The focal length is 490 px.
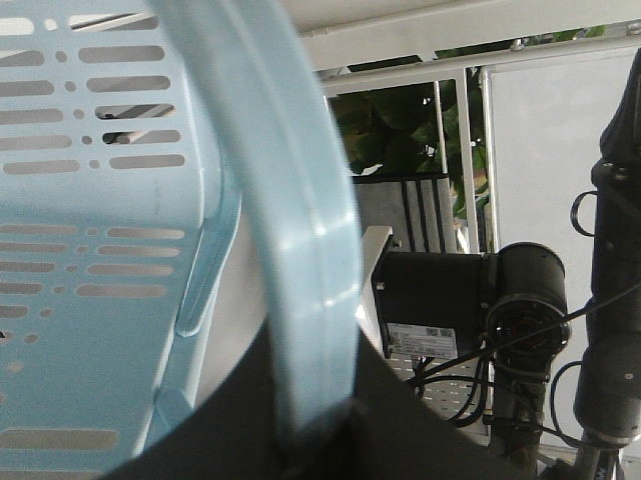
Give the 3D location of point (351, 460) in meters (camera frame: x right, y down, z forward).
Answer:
(0.006, 0.032, 0.065)

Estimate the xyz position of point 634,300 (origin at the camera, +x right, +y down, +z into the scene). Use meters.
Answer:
(0.250, 0.064, 0.381)

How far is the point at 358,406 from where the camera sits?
0.072 metres

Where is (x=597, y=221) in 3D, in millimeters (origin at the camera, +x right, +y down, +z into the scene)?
(222, 3, 382)

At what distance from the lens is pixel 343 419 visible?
0.241ft

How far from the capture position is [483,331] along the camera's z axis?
1.400ft

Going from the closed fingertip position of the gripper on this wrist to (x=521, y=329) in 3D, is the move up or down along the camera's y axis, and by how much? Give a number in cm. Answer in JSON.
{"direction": "down", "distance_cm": 6.1}

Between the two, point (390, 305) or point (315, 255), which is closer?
point (315, 255)

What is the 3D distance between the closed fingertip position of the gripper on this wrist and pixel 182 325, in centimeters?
14.2

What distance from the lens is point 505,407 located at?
46.5cm

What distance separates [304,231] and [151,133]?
0.244 metres

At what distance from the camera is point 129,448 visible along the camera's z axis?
197mm

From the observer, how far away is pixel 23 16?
0.249 metres

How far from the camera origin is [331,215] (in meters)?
0.064

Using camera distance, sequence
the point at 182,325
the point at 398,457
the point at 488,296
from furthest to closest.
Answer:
the point at 488,296, the point at 182,325, the point at 398,457

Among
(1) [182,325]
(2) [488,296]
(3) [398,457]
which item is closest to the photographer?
(3) [398,457]

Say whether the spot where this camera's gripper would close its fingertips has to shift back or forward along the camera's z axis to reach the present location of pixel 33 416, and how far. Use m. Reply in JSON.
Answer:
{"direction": "forward", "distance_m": 0.089}

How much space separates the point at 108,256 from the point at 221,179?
0.081 meters

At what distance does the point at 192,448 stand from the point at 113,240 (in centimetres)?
25.6

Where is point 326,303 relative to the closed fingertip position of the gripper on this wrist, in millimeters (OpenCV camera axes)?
(2, -19, -55)

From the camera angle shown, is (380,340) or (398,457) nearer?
(398,457)

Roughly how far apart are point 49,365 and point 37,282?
6.1 centimetres

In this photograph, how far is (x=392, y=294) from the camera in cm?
45.4

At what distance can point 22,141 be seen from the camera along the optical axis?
11.05 inches

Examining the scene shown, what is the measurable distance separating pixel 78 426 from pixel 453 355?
34.1 centimetres

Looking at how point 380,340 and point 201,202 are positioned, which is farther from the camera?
point 380,340

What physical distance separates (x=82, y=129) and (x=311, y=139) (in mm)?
250
